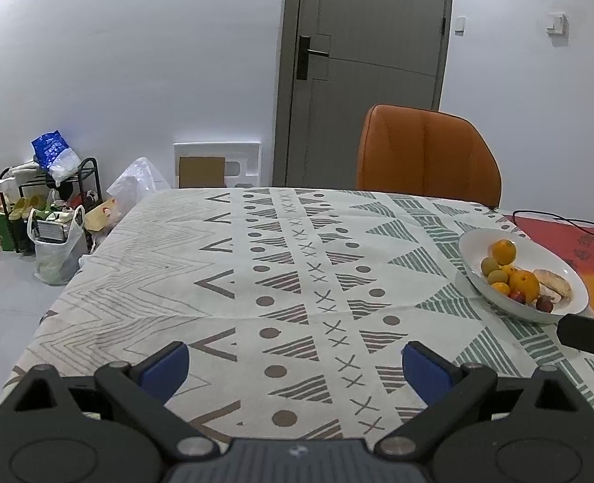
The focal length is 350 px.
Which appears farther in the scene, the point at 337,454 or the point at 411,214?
the point at 411,214

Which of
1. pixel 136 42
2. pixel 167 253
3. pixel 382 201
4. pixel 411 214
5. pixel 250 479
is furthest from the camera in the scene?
pixel 136 42

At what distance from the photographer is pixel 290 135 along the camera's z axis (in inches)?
70.03

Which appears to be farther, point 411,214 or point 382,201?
point 382,201

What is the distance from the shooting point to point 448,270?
17.09 inches

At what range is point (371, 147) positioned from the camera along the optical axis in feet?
2.69

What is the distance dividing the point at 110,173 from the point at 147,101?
1.530 ft

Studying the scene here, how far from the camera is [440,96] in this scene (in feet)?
5.68

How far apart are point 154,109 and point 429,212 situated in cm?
156.4

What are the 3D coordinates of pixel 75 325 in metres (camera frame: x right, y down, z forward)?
(-0.221, 0.080, 0.286)

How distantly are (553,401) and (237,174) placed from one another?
1.85m

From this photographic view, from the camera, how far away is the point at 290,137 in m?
1.78

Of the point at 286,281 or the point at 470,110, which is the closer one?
the point at 286,281

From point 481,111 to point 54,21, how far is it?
2.28 m

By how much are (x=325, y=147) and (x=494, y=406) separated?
1.83 m

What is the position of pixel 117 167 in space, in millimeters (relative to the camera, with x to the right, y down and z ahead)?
(-1007, -427, 1734)

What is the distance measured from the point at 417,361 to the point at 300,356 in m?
0.18

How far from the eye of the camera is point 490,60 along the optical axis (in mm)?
1248

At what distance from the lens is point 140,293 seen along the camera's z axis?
13.45 inches

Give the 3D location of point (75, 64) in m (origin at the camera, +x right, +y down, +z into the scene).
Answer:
(-1.199, -0.986, 1.416)

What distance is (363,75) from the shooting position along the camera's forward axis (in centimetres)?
165.4

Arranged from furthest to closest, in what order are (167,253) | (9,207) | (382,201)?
(9,207), (382,201), (167,253)

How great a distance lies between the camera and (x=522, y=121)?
111.0 centimetres
